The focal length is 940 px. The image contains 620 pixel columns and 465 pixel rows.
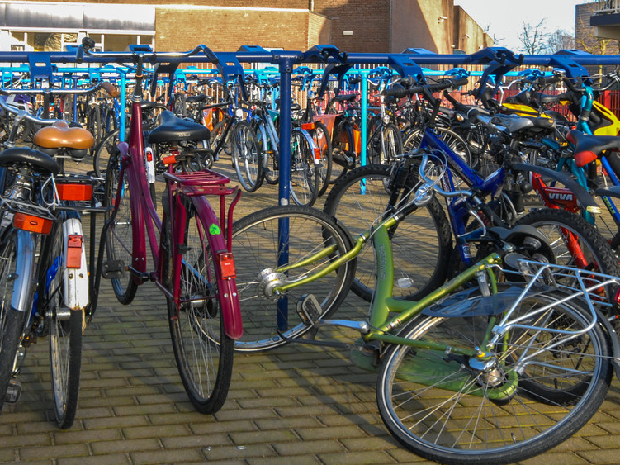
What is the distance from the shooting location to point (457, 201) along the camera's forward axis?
467cm

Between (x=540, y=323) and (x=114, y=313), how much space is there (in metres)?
2.94

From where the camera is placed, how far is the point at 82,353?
15.9 feet

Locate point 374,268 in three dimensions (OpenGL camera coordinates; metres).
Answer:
(0.31, -0.17, -4.56)

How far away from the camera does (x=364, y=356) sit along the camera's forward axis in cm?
389

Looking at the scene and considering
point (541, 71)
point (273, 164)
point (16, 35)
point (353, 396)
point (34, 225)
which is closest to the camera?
point (34, 225)

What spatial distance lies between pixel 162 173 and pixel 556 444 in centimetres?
224

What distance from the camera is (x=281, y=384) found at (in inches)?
168

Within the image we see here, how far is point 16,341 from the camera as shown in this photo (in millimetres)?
3246

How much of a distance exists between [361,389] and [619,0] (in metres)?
24.3

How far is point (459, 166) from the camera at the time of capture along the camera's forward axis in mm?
4785

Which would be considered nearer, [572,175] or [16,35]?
[572,175]

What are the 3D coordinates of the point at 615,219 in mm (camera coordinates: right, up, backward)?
(1426, 61, -4321)

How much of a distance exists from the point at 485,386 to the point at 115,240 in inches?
94.4

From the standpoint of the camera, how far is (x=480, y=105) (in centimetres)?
651

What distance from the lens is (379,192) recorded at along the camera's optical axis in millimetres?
4996

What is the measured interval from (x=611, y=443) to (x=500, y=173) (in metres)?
1.43

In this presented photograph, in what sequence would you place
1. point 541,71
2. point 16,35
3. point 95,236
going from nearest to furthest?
1. point 95,236
2. point 541,71
3. point 16,35

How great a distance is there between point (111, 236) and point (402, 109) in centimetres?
792

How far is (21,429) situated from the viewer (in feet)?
12.2

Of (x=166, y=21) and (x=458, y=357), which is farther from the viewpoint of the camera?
(x=166, y=21)

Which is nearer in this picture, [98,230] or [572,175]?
[572,175]

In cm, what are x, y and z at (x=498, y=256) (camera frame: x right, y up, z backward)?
(74, -9, -366)
